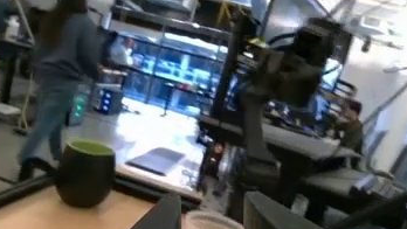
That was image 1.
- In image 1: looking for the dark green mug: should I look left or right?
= left
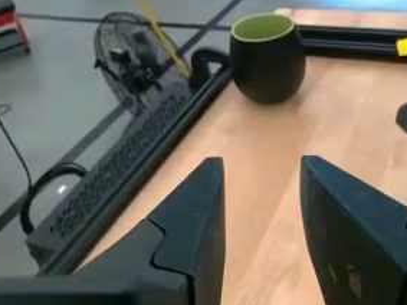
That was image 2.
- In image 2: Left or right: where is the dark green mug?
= right
